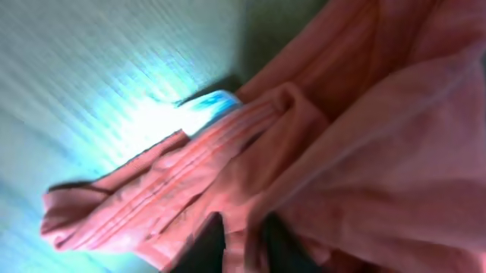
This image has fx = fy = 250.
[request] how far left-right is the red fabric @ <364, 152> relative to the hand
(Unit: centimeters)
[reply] Something like 5.3 cm right.
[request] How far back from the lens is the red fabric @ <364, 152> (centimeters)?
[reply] Roughly 10.7 cm from the viewpoint.
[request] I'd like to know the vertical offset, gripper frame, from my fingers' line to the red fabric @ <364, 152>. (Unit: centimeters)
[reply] Estimate: 1.9 cm up.
